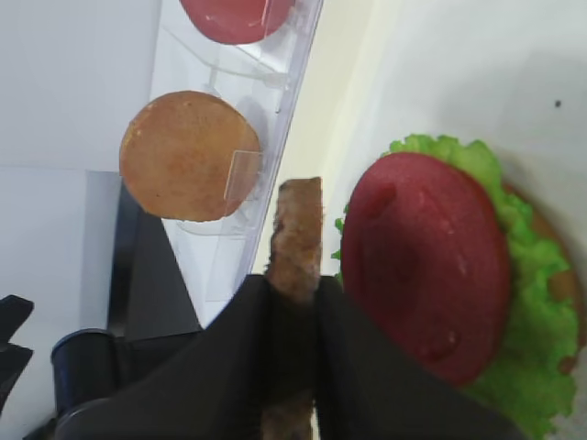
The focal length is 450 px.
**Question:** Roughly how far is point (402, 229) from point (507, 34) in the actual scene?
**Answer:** 7.8 cm.

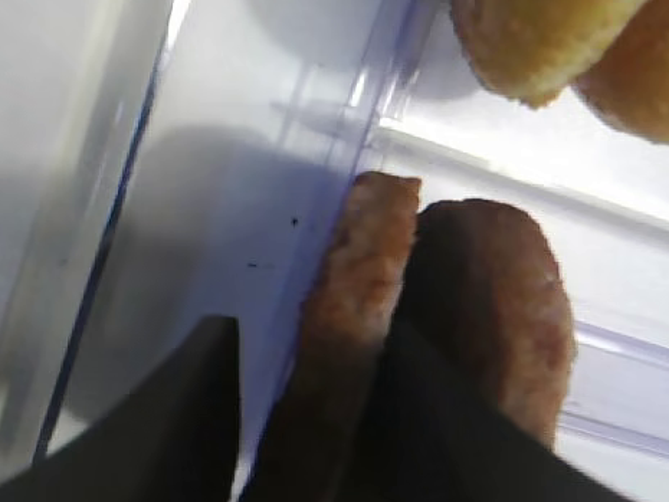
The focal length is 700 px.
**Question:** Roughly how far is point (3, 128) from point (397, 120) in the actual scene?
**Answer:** 10.4 cm.

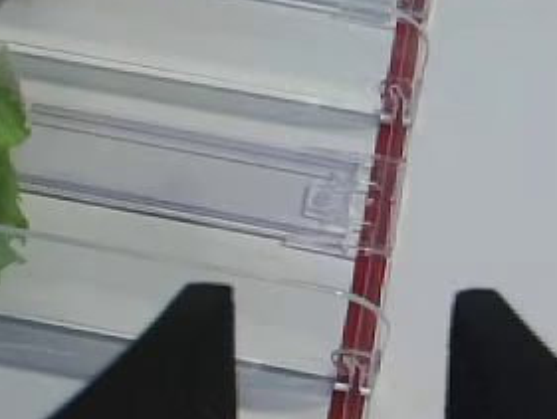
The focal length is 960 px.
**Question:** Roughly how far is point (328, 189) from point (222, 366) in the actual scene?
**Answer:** 23.5 cm.

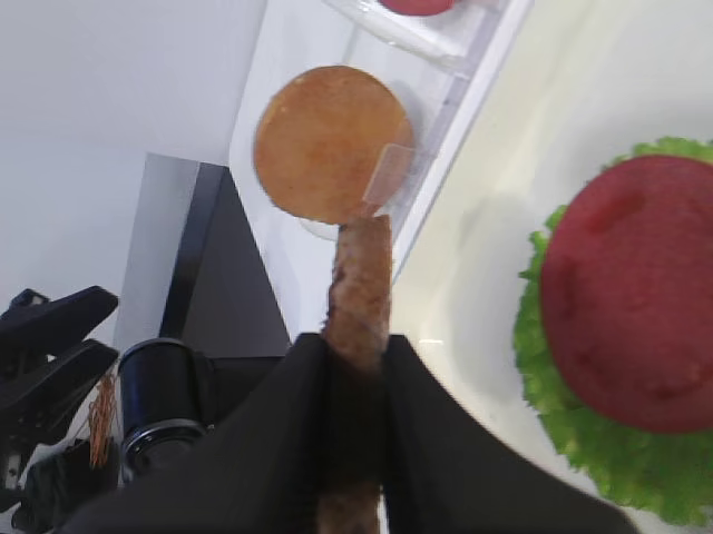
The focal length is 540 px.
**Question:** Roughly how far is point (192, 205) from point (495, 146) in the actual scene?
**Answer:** 64.8 cm.

